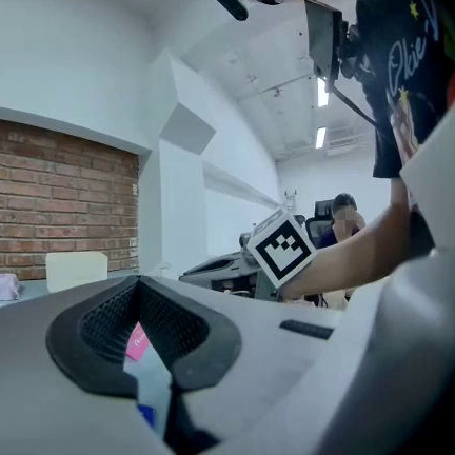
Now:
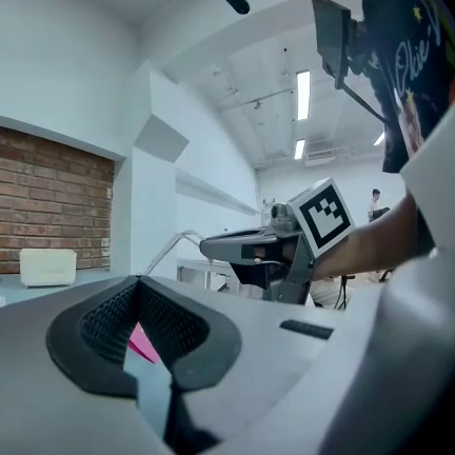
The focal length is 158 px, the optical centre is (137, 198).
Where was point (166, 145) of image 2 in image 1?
[193, 136]
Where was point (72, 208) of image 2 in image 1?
[97, 206]
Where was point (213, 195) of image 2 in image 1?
[237, 188]
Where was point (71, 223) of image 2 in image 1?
[97, 223]
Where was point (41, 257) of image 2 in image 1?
[69, 261]
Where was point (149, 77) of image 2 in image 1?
[170, 65]
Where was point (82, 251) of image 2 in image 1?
[110, 252]
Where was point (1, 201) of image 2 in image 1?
[22, 203]
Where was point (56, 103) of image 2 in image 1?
[75, 95]
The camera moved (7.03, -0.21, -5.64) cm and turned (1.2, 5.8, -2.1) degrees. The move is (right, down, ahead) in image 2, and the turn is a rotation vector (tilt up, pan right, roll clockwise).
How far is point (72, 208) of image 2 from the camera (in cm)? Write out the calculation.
Match in image 1: (97, 206)
Lens distortion: small
With the camera's turn undone = (97, 206) rotated by (-1.2, -5.8, 2.1) degrees = (79, 208)
Parallax in x = 79 - 72 = 7 px, too small to triangulate
Depth by eye ≈ 79.9 cm
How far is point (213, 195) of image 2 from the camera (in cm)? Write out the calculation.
Match in image 1: (237, 188)
Lens distortion: too large to triangulate
Depth by eye ≈ 207.1 cm
